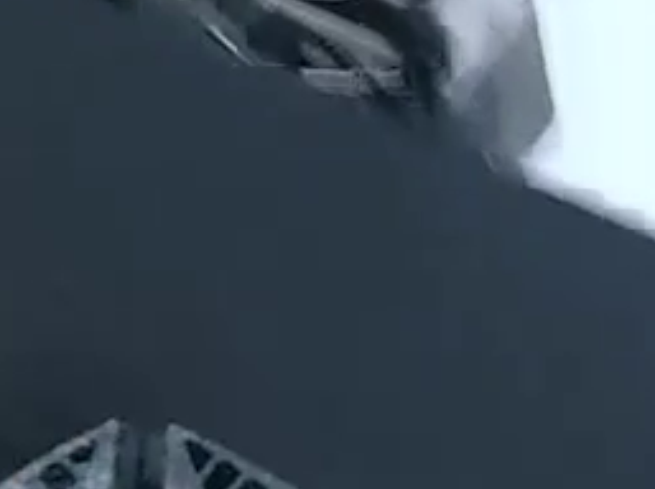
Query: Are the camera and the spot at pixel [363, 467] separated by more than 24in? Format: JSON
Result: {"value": false}
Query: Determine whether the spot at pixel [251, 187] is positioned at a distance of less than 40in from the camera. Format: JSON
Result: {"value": true}
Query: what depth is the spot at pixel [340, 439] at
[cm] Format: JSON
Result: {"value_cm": 37.9}
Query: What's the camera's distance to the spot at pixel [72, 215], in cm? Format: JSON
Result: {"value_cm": 38.6}
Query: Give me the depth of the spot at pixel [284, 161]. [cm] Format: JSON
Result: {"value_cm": 45.0}
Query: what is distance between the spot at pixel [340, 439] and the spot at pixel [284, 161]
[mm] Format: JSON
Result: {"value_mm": 122}
